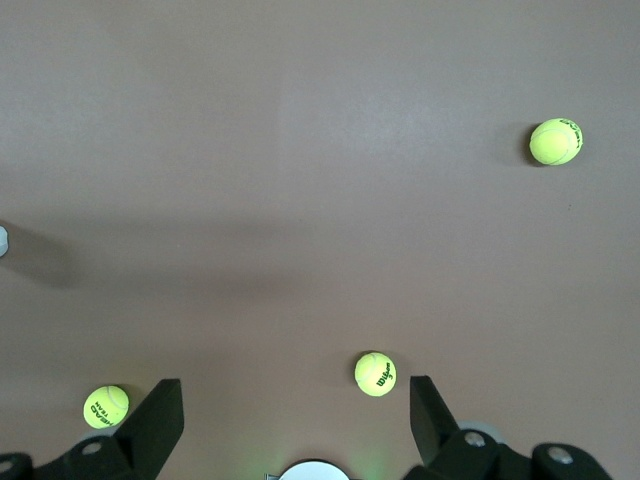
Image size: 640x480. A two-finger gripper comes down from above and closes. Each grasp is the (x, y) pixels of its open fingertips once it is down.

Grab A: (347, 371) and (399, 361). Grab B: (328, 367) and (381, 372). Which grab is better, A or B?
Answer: A

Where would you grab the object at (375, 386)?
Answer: [[349, 375], [399, 365]]

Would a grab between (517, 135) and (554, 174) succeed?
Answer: No

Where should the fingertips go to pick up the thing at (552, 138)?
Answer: [[551, 171], [552, 112]]

